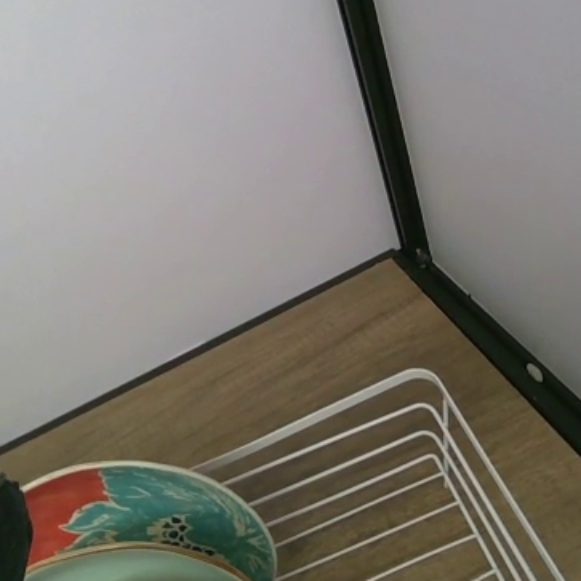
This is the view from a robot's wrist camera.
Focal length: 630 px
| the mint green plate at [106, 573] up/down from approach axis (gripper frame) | Down: 23.5 cm |
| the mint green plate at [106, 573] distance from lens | 36.4 cm |
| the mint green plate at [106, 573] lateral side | Left |
